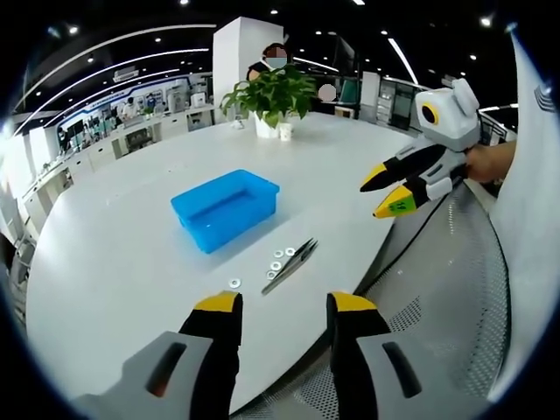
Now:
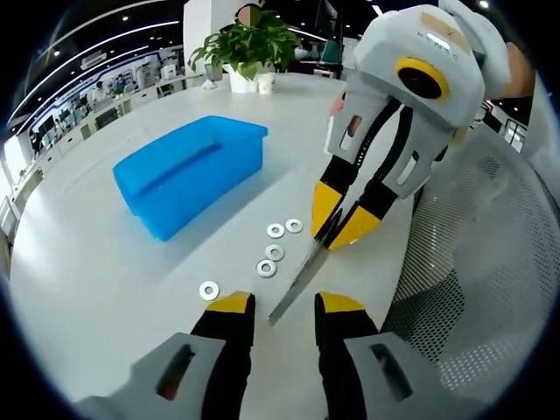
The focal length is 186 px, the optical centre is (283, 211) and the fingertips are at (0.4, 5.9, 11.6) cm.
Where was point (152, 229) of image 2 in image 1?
[200, 244]
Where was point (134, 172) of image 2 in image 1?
[188, 204]
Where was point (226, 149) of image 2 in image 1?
[251, 197]
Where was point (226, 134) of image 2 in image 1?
[251, 186]
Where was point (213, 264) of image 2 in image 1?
[238, 270]
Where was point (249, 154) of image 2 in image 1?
[267, 203]
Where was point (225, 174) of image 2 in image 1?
[250, 216]
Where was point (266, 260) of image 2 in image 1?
[271, 271]
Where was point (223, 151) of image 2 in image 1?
[249, 199]
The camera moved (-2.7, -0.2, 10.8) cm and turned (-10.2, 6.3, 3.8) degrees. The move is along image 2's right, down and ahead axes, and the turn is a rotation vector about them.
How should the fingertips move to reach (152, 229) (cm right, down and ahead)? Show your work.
In image 1: (200, 244)
Lens distortion: too large to triangulate
Depth ≈ 13.2 cm
Right of the camera ≈ -11.4 cm
Down from the camera ≈ 1.6 cm
Offset = (right, down, depth) − fingertips = (-11.4, 1.6, 13.2) − (0.4, 5.9, 11.6) = (-11.8, -4.3, 1.6) cm
Between the fingers? no
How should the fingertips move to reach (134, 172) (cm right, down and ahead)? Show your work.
In image 1: (188, 204)
Lens distortion: too large to triangulate
Depth ≈ 17.4 cm
Right of the camera ≈ -18.9 cm
Down from the camera ≈ -4.9 cm
Offset = (right, down, depth) − fingertips = (-18.9, -4.9, 17.4) − (0.4, 5.9, 11.6) = (-19.3, -10.8, 5.8) cm
Between the fingers? no
